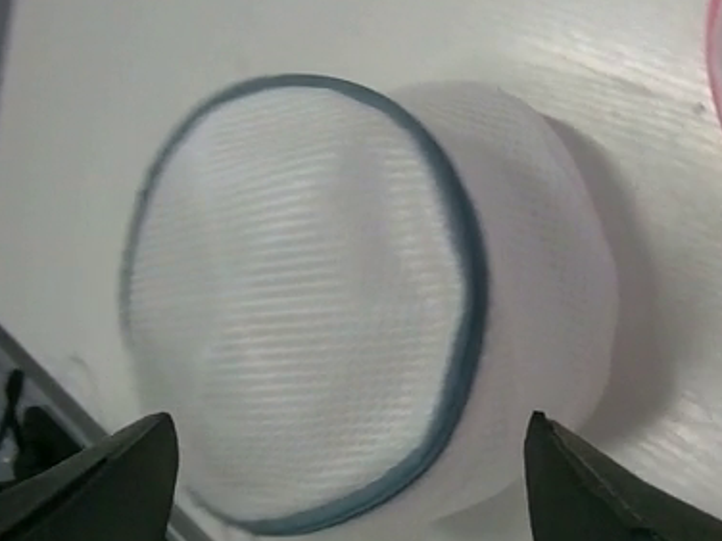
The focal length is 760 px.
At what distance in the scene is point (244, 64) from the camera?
44.6 centimetres

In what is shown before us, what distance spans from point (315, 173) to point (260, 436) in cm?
8.8

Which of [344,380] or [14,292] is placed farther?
[14,292]

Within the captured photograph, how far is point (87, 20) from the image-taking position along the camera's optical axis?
557 millimetres

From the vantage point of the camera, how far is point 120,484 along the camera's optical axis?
0.380 feet

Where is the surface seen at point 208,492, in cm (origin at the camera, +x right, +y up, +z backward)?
(-5.6, -8.1, -27.0)

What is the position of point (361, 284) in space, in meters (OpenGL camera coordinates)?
(0.000, -0.005, -0.231)

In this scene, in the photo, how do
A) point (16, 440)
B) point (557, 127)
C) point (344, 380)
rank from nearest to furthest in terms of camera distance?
point (344, 380) < point (557, 127) < point (16, 440)

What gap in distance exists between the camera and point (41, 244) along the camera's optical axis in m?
0.601

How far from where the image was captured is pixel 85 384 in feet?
1.831

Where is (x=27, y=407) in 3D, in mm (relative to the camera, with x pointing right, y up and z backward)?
(-264, -109, -593)

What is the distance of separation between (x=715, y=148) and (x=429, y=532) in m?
0.211

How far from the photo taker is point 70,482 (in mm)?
103

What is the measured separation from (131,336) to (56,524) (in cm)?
21.5

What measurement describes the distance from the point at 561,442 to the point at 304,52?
0.333m

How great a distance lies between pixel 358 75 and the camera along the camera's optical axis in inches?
15.34

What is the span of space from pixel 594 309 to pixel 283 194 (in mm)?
132

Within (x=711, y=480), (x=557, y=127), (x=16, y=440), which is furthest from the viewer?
(x=16, y=440)

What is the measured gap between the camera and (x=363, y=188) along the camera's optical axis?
0.233m

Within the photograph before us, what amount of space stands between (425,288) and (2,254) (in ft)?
1.751

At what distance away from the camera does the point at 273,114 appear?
0.261 meters

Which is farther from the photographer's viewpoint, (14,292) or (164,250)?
(14,292)

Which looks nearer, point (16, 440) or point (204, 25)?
point (204, 25)
